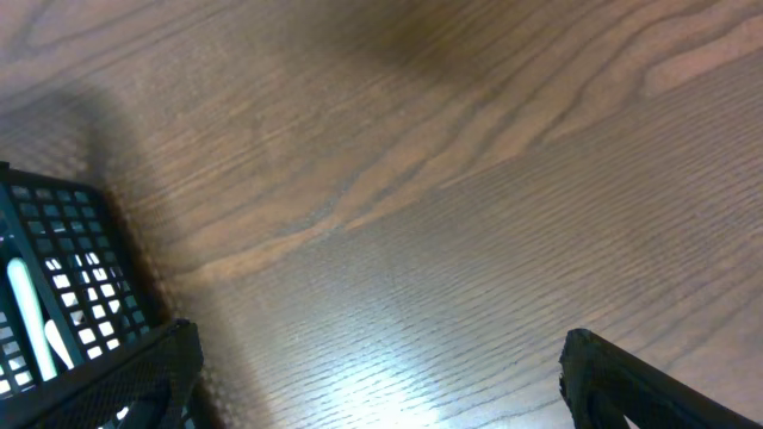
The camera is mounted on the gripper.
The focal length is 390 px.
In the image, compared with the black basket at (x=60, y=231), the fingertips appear lower.
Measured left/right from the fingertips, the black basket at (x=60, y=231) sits 8 inches left.
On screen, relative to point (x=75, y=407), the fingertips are higher.
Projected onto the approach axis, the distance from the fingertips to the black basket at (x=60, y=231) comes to 6 inches.
